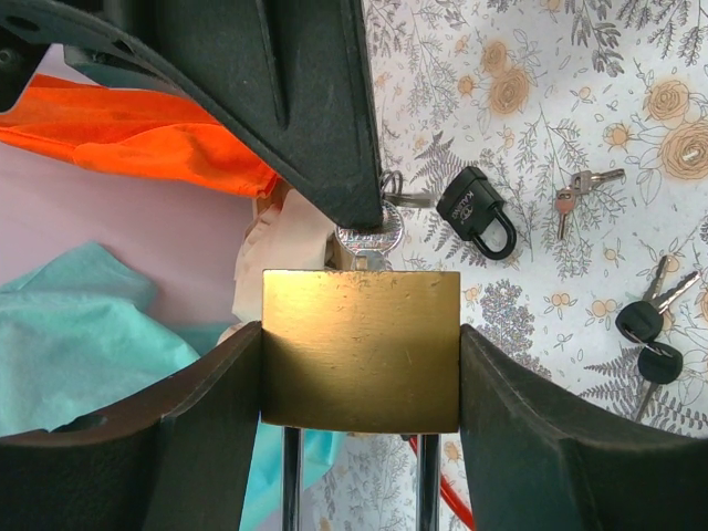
Is the black-headed key at 660,358 supposed to come closer to the camera or go farther from the camera to get to the brass padlock at 361,326?
(1) farther (2) closer
(2)

With respect to the picture, does the silver key at 585,179 head down or up to reach the brass padlock at 361,326?
(1) up (2) down
(2)

Quick one: is the thin key at 637,321 closer to the lens than the brass padlock at 361,326, or farther?
(1) farther (2) closer
(1)

vertically in the picture, does the thin key at 637,321 go down or up to reach the silver key at 585,179?
(1) down (2) up
(2)

Using the brass padlock at 361,326 as the anchor, say whether the thin key at 637,321 is right or left of it in the image.
(1) left (2) right
(2)

The brass padlock at 361,326 is the target. Does the silver key at 585,179 need to go farther from the camera or closer to it to reach it? Choose one.
(1) farther (2) closer
(2)

